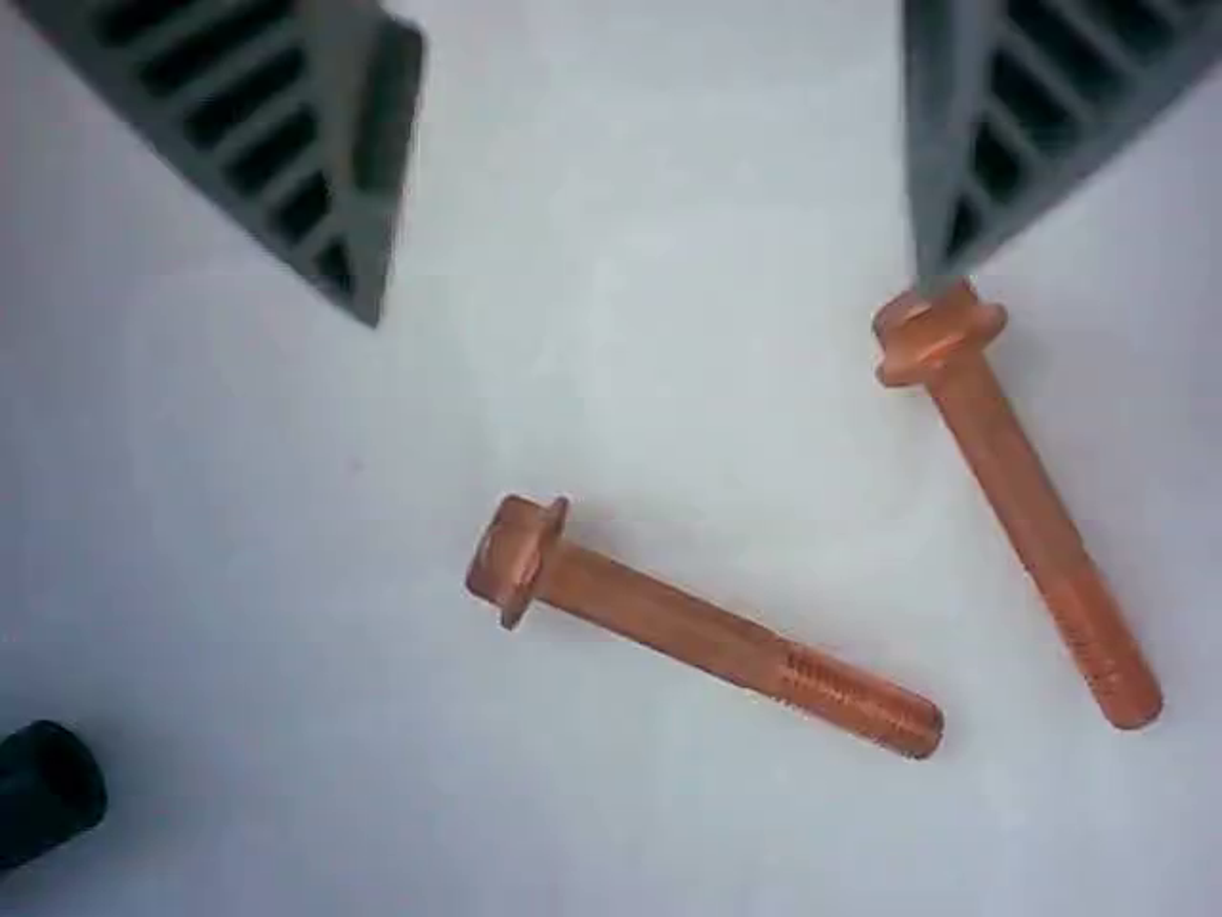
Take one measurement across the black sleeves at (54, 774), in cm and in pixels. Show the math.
True size ≈ 3.4 cm
Edges: (54, 723), (54, 849)
Size in pixels = 849 − 723 = 126 px
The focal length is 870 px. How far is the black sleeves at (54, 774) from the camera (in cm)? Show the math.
Distance from the camera = focal length × true size ÷ size in pixels = 870 × 3.4 ÷ 126 = 23.5 cm
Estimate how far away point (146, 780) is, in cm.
25.5
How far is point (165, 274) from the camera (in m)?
0.279
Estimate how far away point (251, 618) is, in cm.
26.3
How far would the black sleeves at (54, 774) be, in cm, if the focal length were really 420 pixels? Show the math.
Distance from the camera = focal length × true size ÷ size in pixels = 420 × 3.4 ÷ 126 = 11.3 cm
